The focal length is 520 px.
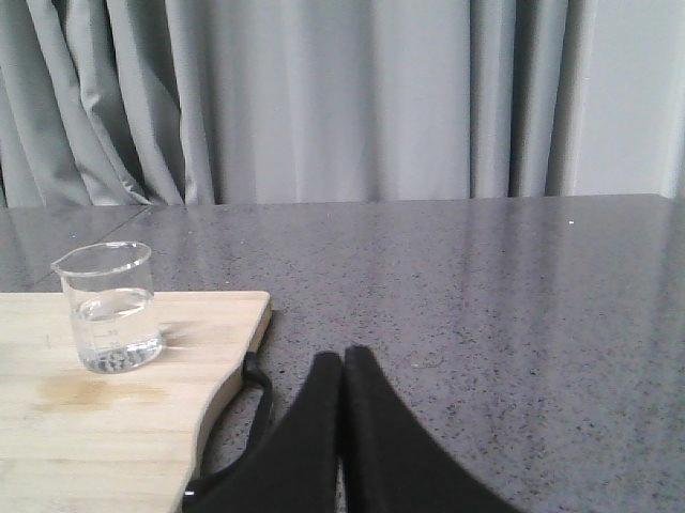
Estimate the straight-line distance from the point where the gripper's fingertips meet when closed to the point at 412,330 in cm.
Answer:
25.3

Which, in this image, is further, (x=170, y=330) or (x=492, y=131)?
(x=492, y=131)

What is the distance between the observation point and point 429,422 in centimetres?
27.1

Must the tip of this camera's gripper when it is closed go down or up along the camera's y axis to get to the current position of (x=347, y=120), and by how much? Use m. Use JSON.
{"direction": "up", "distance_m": 0.194}

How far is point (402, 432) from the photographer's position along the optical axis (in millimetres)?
80

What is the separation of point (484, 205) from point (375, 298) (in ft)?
1.014

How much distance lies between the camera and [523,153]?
27.06 inches

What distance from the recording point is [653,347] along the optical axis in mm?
334

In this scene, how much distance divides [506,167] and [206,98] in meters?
0.404

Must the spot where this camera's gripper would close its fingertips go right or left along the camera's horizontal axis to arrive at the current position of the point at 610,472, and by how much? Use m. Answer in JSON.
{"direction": "right", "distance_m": 0.117}

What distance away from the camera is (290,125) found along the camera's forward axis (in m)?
0.693

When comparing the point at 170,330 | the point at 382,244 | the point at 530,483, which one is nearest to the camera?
the point at 530,483

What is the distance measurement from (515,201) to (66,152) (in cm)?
59.8

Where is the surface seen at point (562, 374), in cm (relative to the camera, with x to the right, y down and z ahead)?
(12.6, 7.6, 30.9)

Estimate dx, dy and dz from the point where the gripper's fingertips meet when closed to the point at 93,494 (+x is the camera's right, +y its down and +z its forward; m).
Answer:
(-0.100, 0.066, 0.089)

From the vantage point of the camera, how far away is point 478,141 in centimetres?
67.9

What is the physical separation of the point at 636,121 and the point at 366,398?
27.43 inches

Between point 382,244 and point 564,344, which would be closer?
point 564,344

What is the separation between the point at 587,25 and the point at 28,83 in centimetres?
68.8

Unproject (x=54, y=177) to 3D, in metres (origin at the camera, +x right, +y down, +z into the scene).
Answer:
(-0.390, -0.090, 0.706)

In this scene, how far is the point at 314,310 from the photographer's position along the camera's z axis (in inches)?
15.69

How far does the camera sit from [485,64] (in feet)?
2.112

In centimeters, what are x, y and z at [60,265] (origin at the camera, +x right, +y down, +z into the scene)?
(-15.5, 1.1, 28.6)

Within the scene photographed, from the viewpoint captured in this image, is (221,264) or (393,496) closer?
(393,496)

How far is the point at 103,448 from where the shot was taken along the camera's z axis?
0.761 ft

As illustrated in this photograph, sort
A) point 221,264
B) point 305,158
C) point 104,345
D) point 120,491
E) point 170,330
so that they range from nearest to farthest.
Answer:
point 120,491, point 104,345, point 170,330, point 221,264, point 305,158

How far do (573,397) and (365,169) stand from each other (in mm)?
465
